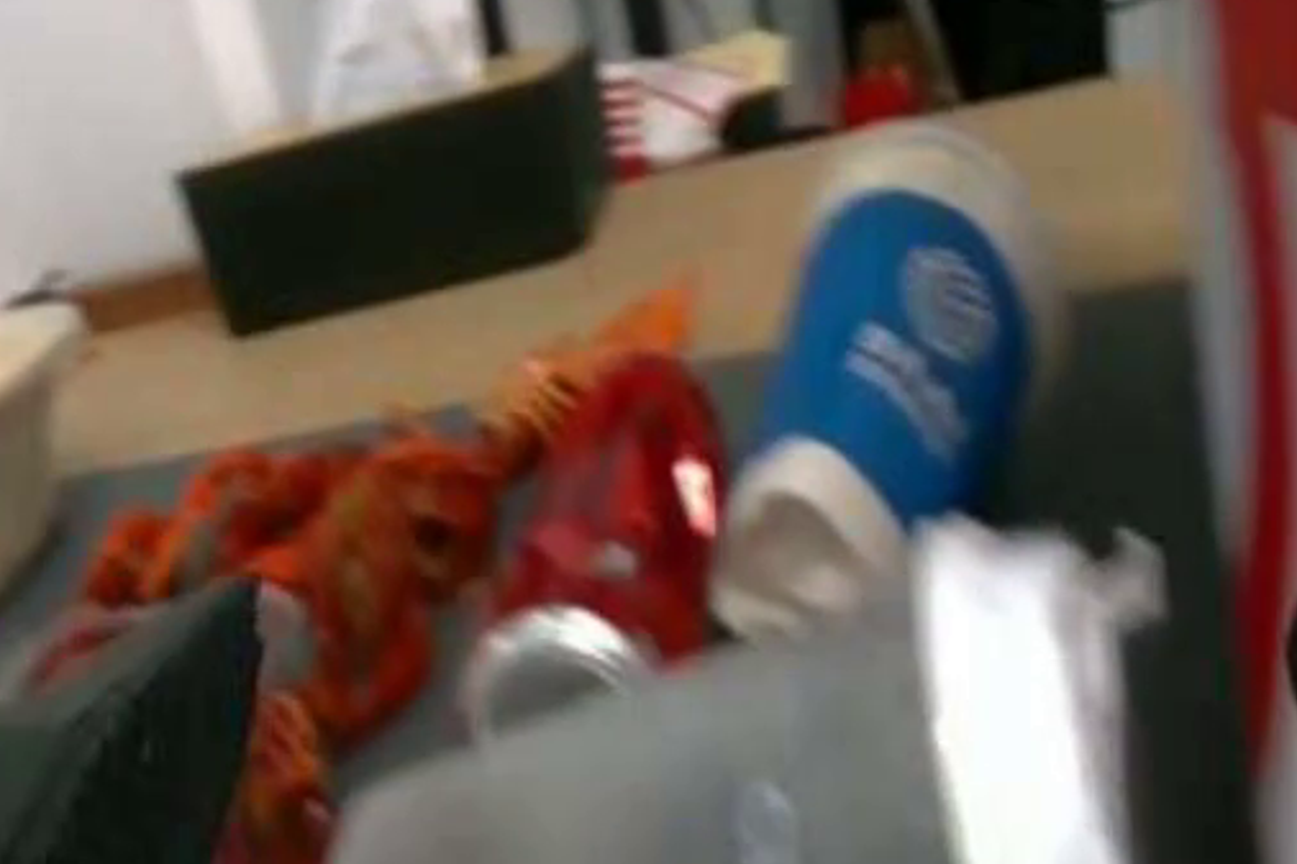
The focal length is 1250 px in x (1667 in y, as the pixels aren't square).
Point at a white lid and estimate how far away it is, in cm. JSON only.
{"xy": [811, 534], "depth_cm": 35.2}
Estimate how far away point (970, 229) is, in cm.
38.1
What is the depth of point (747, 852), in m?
0.220
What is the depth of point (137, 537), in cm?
48.4
